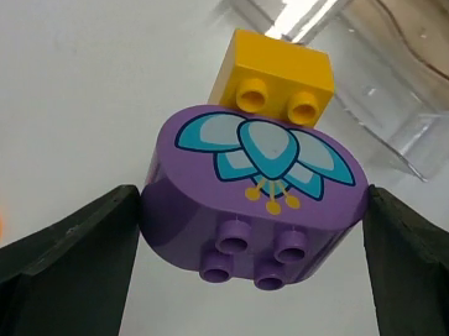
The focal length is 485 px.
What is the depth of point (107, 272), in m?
0.120
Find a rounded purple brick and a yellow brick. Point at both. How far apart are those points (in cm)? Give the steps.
Rounded purple brick: at (255, 182), depth ≈ 13.0 cm
Yellow brick: at (276, 75), depth ≈ 14.1 cm
Difference across the image ≈ 3.1 cm
Depth difference = 14.1 - 13.0 = 1.1 cm
Total distance = √(difference across the image² + depth difference²) = √(3.1² + 1.1²) = 3.3 cm
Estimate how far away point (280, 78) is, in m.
0.141
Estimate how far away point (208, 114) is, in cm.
14.3
